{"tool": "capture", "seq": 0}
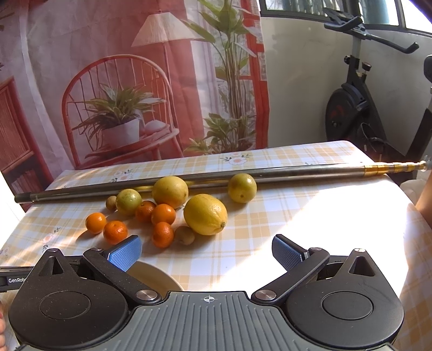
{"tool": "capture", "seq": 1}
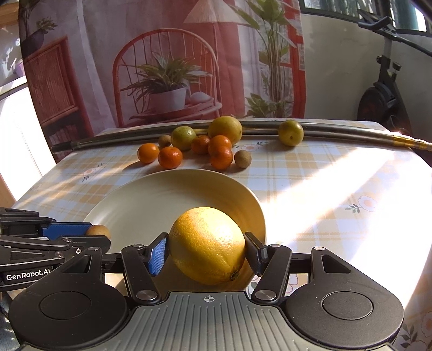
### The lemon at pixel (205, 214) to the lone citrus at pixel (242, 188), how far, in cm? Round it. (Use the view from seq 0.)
8cm.

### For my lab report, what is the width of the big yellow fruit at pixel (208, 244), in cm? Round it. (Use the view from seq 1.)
5cm.

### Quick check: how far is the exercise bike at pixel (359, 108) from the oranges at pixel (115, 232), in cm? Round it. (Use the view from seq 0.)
112cm.

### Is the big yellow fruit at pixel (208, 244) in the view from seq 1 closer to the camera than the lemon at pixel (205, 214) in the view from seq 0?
Yes.

